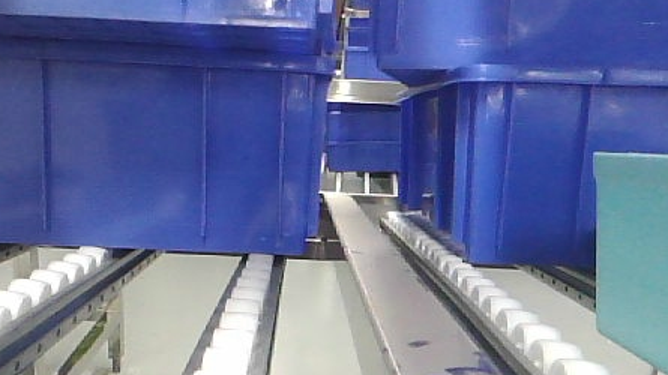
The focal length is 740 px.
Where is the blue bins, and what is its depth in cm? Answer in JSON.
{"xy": [134, 131], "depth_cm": 61.4}
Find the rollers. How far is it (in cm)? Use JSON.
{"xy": [493, 311], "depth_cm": 45.3}
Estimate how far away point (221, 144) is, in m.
0.632
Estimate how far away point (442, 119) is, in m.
0.714
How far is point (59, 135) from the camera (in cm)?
62.0
